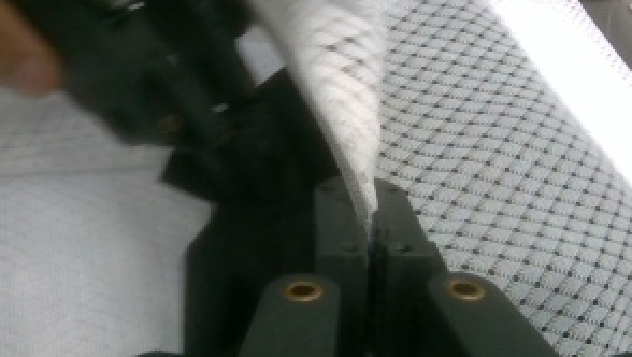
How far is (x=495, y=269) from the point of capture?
0.491 ft

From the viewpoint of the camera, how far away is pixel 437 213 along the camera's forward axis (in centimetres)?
15.7

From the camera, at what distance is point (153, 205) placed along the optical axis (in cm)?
20.8

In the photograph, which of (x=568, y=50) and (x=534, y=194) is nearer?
(x=534, y=194)

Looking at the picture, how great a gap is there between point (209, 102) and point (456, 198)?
0.290 ft

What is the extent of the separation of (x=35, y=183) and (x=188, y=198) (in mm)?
64

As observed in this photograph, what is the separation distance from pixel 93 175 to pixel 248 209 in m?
0.10

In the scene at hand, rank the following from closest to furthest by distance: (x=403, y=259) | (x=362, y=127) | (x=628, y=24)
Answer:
1. (x=403, y=259)
2. (x=362, y=127)
3. (x=628, y=24)

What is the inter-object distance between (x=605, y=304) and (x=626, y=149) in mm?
212

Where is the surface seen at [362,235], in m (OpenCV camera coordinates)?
(0.009, 0.011, 0.087)

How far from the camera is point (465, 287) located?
7.1 cm

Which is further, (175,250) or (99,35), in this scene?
(175,250)

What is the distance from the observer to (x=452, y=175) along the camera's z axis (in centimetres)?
16.4

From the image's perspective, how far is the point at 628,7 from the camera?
1.66 metres

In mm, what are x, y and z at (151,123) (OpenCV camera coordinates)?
(-51, -17, 144)

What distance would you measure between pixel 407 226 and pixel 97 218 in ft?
0.52

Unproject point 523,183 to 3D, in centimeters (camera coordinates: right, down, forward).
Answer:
(7.3, 0.2, 16.6)

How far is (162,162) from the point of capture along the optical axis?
0.721 ft

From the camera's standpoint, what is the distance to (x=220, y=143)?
0.14 m

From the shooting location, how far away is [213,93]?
0.14 metres

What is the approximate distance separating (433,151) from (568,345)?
7.6 cm

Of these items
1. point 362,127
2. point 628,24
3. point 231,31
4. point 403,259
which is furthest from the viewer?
point 628,24
